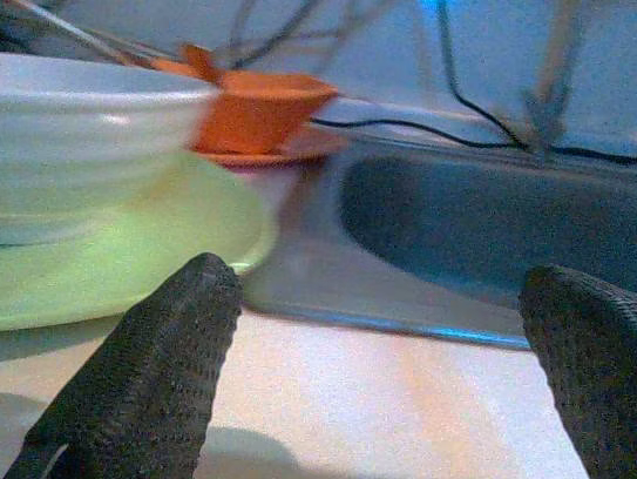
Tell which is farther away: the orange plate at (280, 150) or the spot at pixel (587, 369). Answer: Comparing how far the orange plate at (280, 150) and the spot at pixel (587, 369) are from the camera, the farther is the orange plate at (280, 150).
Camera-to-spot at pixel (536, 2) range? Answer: Seen from the camera, the spot at pixel (536, 2) lies at a depth of 51.9 cm.
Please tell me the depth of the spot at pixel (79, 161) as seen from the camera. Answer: The distance from the camera to the spot at pixel (79, 161) is 16.6 cm.
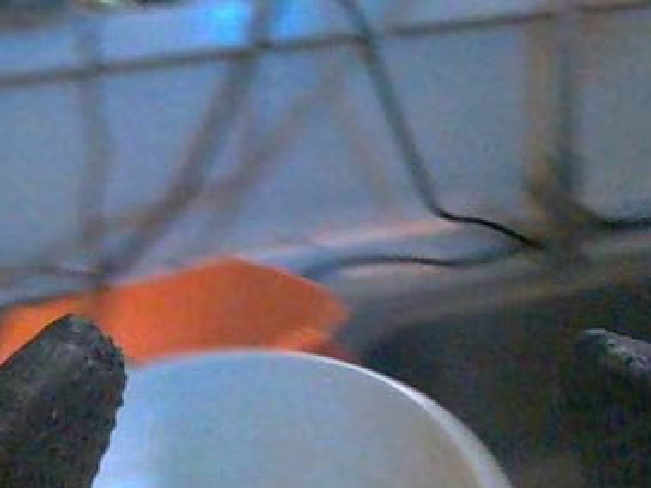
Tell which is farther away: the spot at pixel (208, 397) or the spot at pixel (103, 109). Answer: Comparing how far the spot at pixel (208, 397) and the spot at pixel (103, 109) are from the camera, the farther is the spot at pixel (103, 109).
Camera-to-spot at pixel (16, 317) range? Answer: Seen from the camera, the spot at pixel (16, 317) lies at a depth of 39.9 cm.
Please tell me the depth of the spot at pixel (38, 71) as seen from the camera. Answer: The distance from the camera to the spot at pixel (38, 71) is 48.8 cm.
